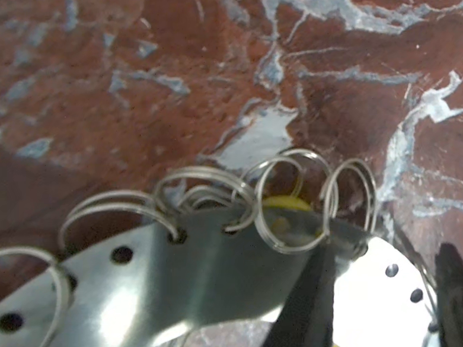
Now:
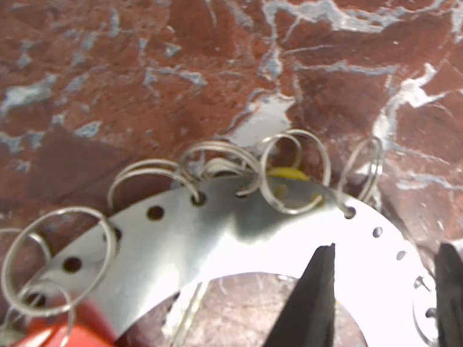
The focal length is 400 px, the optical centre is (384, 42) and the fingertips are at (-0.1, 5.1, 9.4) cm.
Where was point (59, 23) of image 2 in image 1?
out of view
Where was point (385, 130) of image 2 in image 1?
[402, 148]
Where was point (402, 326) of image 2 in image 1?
out of view
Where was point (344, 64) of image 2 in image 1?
[357, 70]
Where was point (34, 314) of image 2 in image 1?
out of view
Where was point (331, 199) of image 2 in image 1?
[339, 233]
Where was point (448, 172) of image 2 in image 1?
out of view
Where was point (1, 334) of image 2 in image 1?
out of view
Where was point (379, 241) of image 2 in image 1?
[393, 280]
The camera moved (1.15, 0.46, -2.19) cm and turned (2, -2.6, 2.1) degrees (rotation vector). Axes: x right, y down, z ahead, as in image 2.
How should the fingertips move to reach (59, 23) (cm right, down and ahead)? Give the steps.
In image 1: out of view, so can't triangulate
Depth ~ 10.9 cm
Right of the camera = (x - centre x) * depth / focal length = (59 - 384) * 10.9 / 400 = -8.9 cm
Down from the camera = (y - centre y) * depth / focal length = (23 - 42) * 10.9 / 400 = -0.5 cm
Offset = (right, down, depth) - fingertips = (-8.9, -0.5, 10.9) - (-0.1, 5.1, 9.4) = (-8.8, -5.6, 1.5) cm
Is that point where the fingertips would close? no
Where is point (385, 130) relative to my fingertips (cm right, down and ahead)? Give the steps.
In image 1: (402, 148)
Lens distortion: small
Corrected for the turn = (402, 148) rotated by (-2, 2.6, -2.1) degrees = (425, 162)
Disparity in x = 425 - 385 = 40 px
Pixels from centre = 425 - 384 = 41 px
Depth = (focal length * move right - pixels from centre * move ahead) / disparity = (400 * 1.15 - 41 * (-2.19)) / 40 = (460 - (-89.79)) / 40 = 549.79 / 40 = 13.7 cm
Right of the camera ~ 0.0 cm
Down from the camera ~ 2.8 cm
Offset = (right, down, depth) - fingertips = (0.0, 2.8, 13.7) - (-0.1, 5.1, 9.4) = (0.1, -2.3, 4.3) cm
Is that point where the fingertips would close? no
